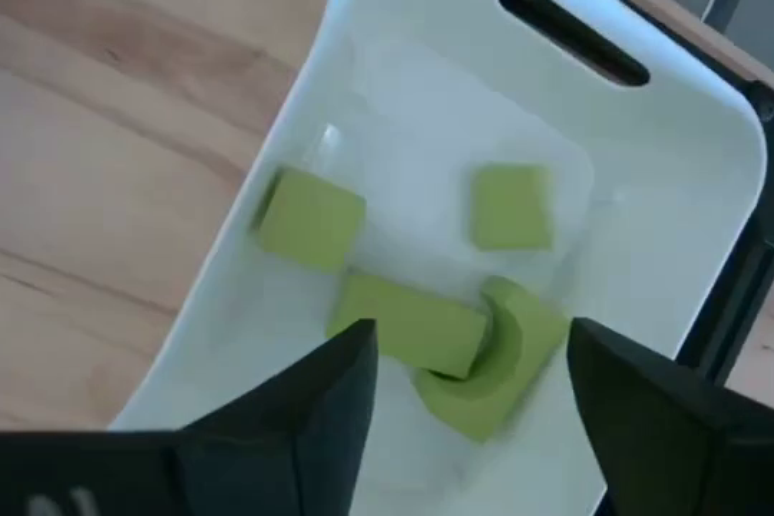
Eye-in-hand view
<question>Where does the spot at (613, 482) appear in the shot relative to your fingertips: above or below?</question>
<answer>In the shot, the spot at (613, 482) is below the fingertips.</answer>
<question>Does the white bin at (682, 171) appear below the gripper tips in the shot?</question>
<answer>No.</answer>
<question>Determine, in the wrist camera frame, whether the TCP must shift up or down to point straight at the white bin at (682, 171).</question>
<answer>Go up.</answer>
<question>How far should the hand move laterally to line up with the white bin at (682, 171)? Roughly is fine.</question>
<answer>Should be 76 millimeters right.</answer>
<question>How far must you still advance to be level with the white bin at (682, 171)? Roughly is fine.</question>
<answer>The white bin at (682, 171): 64 millimeters.</answer>
